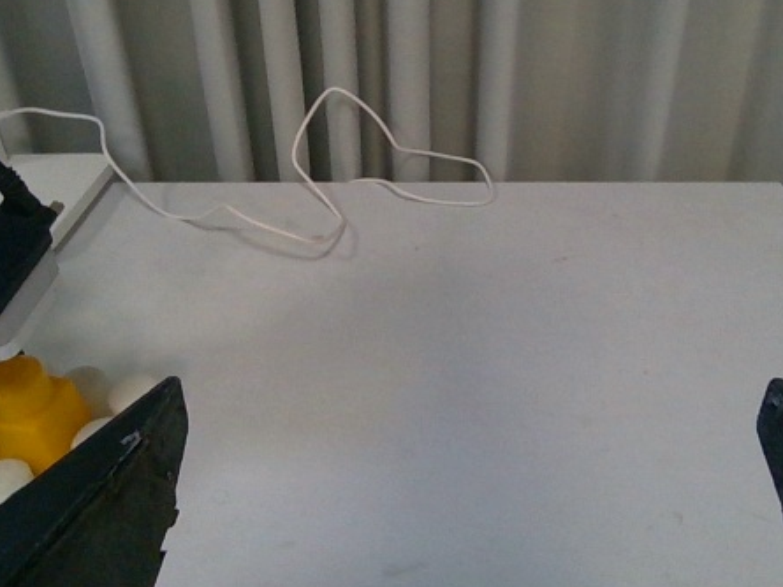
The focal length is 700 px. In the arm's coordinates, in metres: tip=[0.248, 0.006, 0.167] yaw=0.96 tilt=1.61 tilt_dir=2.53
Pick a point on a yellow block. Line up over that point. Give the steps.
Yellow block: pixel (6, 408)
Spot straight below the gripper: below the picture
Offset right in the picture ≈ -0.174 m
Offset up in the picture ≈ 0.143 m
Picture right, in the arm's axes = (cos(yaw), sin(yaw)) = (cos(0.96), sin(0.96)) = (0.574, 0.819)
Picture up, in the arm's axes = (-sin(yaw), cos(yaw)) = (-0.819, 0.574)
Move = offset right × picture right + offset up × picture up = -0.174 × (0.574, 0.819) + 0.143 × (-0.819, 0.574) = (-0.217, -0.060) m
New position = tip + move = (0.248, 0.006) + (-0.217, -0.060) = (0.031, -0.054) m
Distance to move = √((-0.217)² + (-0.060)²) = 0.225 m
Already lined up (within 0.02 m)? 0.225 ≥ 0.02, so no
